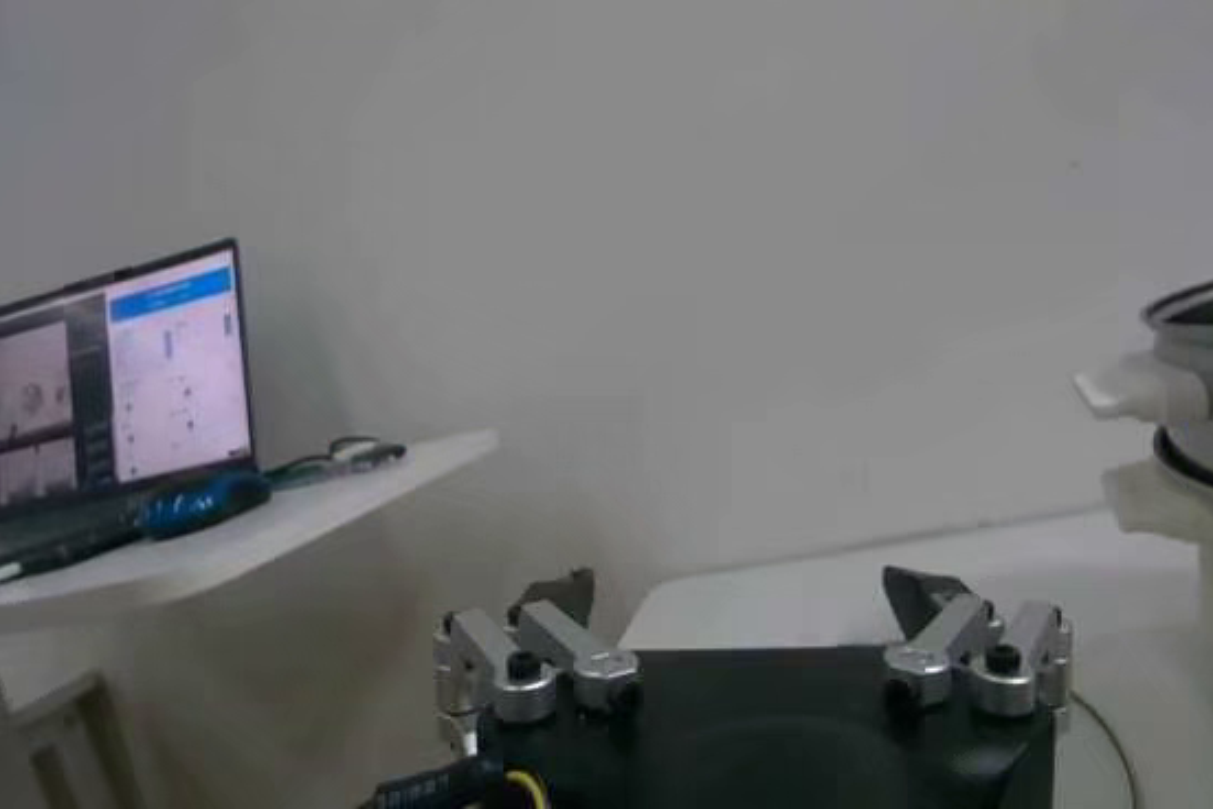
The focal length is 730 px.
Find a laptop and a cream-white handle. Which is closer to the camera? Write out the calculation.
Laptop: at (121, 403), depth ≈ 77.7 cm
Cream-white handle: at (1143, 388), depth ≈ 33.3 cm
Comparison: 33.3 < 77.7
Closer: cream-white handle
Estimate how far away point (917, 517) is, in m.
0.746
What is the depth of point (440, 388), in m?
0.833
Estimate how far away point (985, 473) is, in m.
0.723
